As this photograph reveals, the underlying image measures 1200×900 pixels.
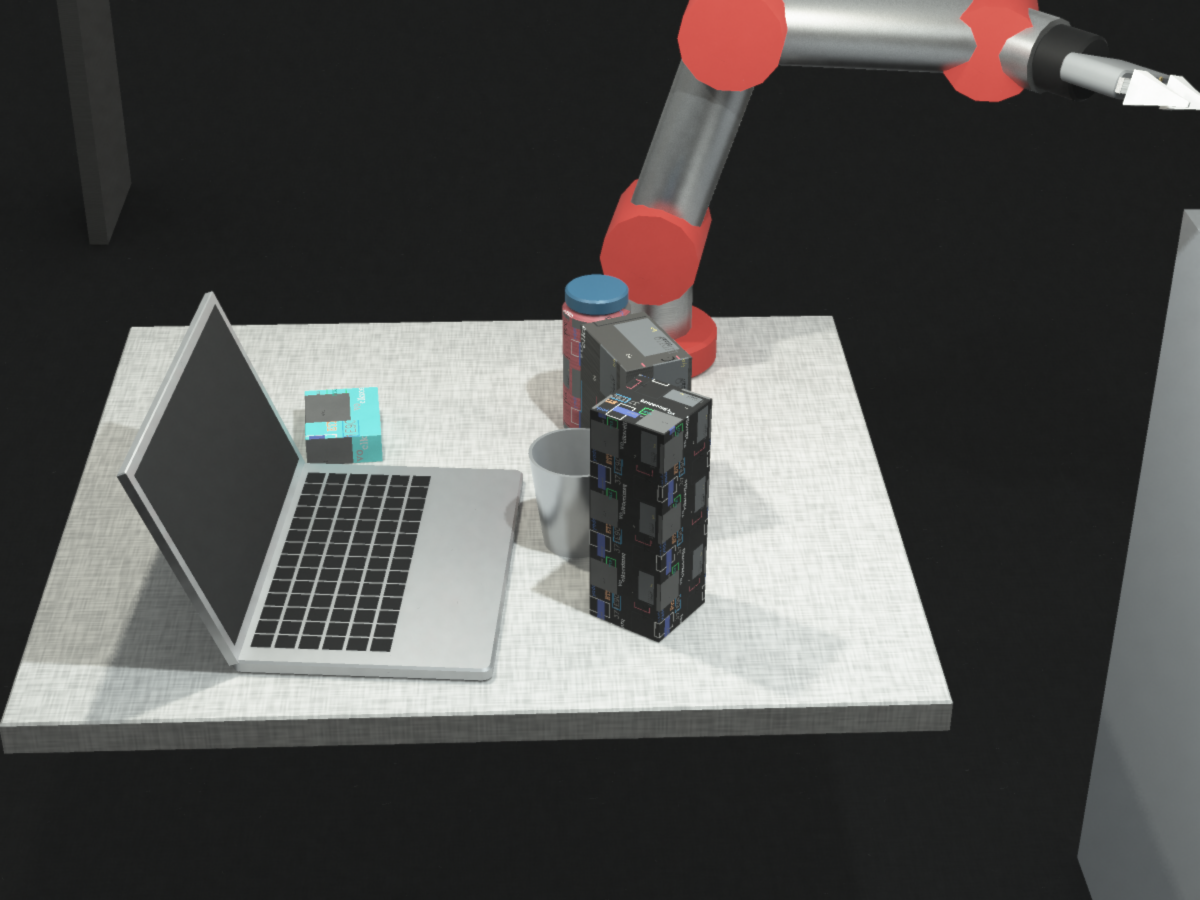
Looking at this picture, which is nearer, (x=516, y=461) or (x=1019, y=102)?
(x=516, y=461)

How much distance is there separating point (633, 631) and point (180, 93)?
344.9 centimetres

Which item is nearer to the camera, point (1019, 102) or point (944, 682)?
point (944, 682)

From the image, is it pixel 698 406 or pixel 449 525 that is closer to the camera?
pixel 698 406

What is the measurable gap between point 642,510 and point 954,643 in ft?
4.784

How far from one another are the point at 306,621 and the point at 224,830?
1.040 metres

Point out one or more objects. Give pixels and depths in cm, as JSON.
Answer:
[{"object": "box", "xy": [343, 426], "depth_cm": 187.9}]

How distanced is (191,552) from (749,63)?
67.0 cm

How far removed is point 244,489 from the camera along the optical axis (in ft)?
5.613

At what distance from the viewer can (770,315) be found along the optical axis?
150.99 inches

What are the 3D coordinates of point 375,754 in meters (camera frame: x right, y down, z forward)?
(-0.300, 0.406, 2.728)

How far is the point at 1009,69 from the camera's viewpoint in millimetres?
1940

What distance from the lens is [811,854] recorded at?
2.564 meters

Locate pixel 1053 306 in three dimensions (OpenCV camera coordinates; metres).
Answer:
(0.859, -0.272, 3.873)

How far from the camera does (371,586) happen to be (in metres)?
1.687

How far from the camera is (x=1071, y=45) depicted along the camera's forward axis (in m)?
1.896

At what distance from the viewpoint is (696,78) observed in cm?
185.1

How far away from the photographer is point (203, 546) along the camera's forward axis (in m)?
1.603
